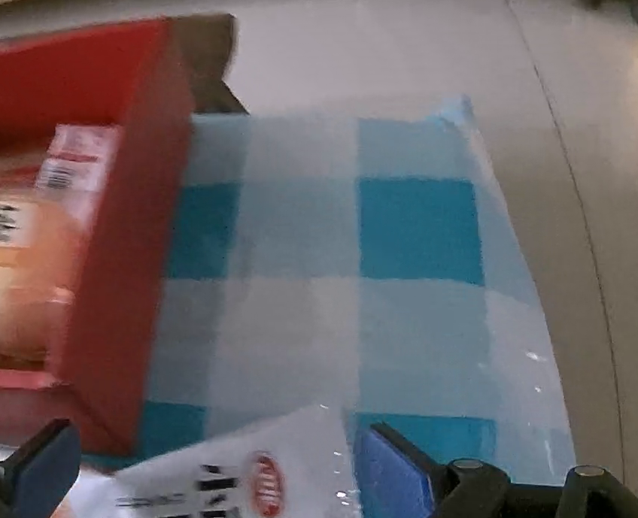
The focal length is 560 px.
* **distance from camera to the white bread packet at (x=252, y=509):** 16.5 cm
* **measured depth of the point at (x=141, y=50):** 25.2 cm
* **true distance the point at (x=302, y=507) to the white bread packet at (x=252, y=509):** 1.6 cm
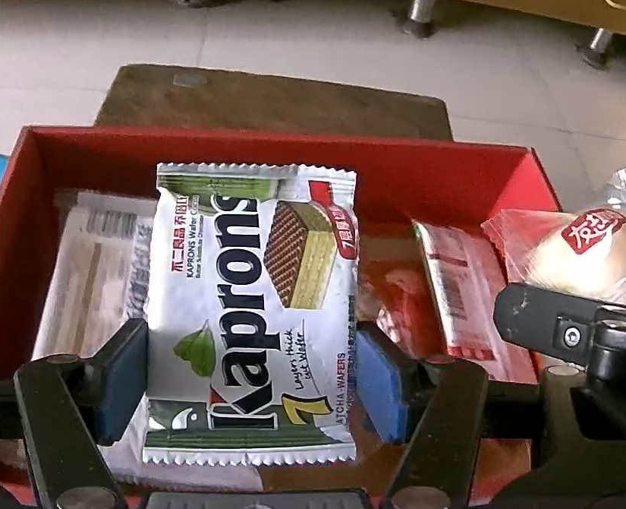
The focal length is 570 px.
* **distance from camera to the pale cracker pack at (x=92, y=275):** 23.4 cm
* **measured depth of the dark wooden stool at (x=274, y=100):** 43.1 cm
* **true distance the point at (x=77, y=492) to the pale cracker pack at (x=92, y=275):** 18.6 cm
